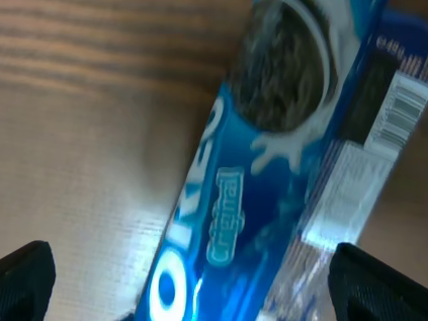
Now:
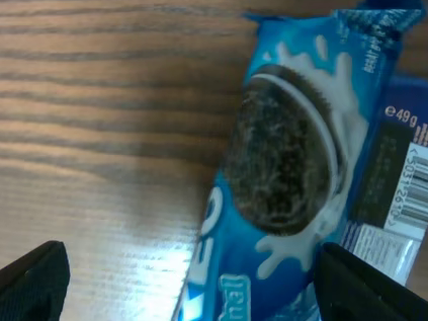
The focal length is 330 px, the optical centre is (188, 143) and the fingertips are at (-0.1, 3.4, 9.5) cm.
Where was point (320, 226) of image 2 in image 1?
[309, 132]
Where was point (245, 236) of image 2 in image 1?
[242, 135]
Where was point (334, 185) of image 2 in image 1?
[325, 94]
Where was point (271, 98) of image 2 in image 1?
[276, 14]
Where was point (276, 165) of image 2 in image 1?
[275, 73]
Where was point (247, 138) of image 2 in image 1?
[251, 49]
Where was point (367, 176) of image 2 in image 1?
[354, 100]
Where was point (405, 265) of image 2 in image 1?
[378, 182]
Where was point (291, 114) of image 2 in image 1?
[294, 28]
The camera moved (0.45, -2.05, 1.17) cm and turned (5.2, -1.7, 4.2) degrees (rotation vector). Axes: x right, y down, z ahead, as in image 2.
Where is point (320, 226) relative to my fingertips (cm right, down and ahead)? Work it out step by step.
Match in image 1: (309, 132)
Lens distortion: small
Corrected for the turn = (309, 132) rotated by (-5.2, 1.7, -4.2) degrees = (320, 153)
Parallax in y = 153 - 226 = -73 px
Pixels from centre = 153 - 143 = 10 px
Depth = (focal length * move down - pixels from centre * move ahead) / parallax = (330 * (-2.05) - 10 * 1.17) / (-73) = (-676.5 - 11.7) / (-73) = -688.2 / (-73) = 9.4 cm
Right of the camera = (x - centre x) * depth / focal length = (320 - 188) * 9.4 / 330 = 3.8 cm
Down from the camera = (y - centre y) * depth / focal length = (226 - 143) * 9.4 / 330 = 2.4 cm
Offset = (right, down, depth) - fingertips = (3.8, 2.4, 9.4) - (-0.1, 3.4, 9.5) = (3.9, -1.0, -0.1) cm
If I closed now, would that point be between the fingertips? maybe
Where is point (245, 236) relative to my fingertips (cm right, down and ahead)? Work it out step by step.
Match in image 1: (242, 135)
Lens distortion: small
Corrected for the turn = (242, 135) rotated by (-5.2, 1.7, -4.2) degrees = (253, 161)
Parallax in y = 161 - 236 = -75 px
Pixels from centre = 161 - 143 = 18 px
Depth = (focal length * move down - pixels from centre * move ahead) / parallax = (330 * (-2.05) - 18 * 1.17) / (-75) = (-676.5 - 21.06) / (-75) = -697.56 / (-75) = 9.3 cm
Right of the camera = (x - centre x) * depth / focal length = (245 - 188) * 9.3 / 330 = 1.6 cm
Down from the camera = (y - centre y) * depth / focal length = (236 - 143) * 9.3 / 330 = 2.6 cm
Offset = (right, down, depth) - fingertips = (1.6, 2.6, 9.3) - (-0.1, 3.4, 9.5) = (1.7, -0.8, -0.2) cm
If I closed now, would that point be between the fingertips? yes
